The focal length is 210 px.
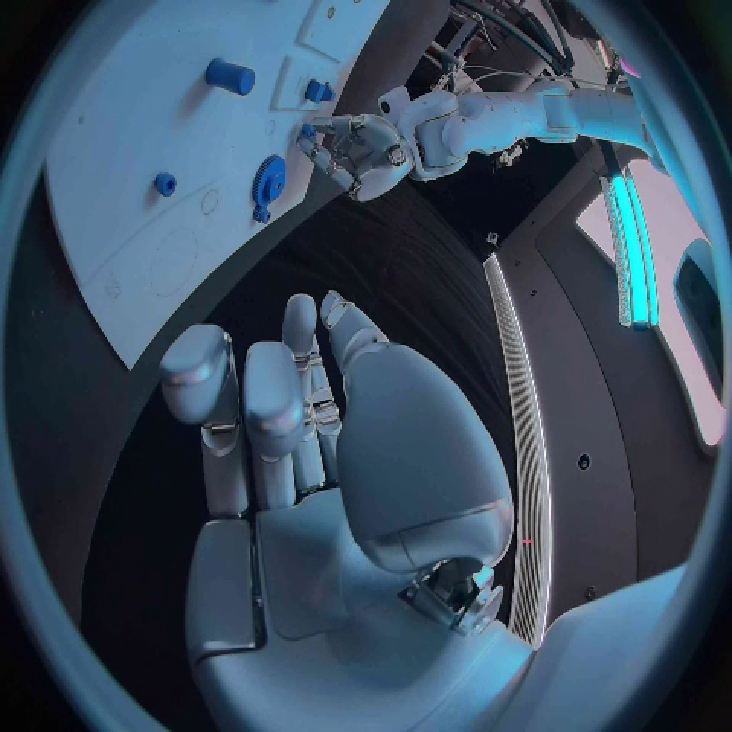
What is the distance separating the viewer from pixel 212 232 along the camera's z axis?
188mm

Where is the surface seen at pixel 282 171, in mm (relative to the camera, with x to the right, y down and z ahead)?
(-109, -216, 226)

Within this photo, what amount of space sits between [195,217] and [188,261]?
0.04m

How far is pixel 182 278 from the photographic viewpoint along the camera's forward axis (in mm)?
175

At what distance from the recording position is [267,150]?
188mm

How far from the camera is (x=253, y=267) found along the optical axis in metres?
0.36

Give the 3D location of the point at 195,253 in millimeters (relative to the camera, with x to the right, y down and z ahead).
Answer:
(-191, -103, 179)

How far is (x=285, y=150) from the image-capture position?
220 mm

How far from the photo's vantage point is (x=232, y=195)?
184 millimetres

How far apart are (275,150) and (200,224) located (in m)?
0.13

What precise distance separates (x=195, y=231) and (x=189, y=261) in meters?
0.03

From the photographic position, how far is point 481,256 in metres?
2.53

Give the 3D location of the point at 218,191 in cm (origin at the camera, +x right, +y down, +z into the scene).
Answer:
(-15.4, -15.1, 16.0)

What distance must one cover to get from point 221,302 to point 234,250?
8.9 centimetres

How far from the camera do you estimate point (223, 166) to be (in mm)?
144

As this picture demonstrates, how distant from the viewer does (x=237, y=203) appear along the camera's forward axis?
20.0cm
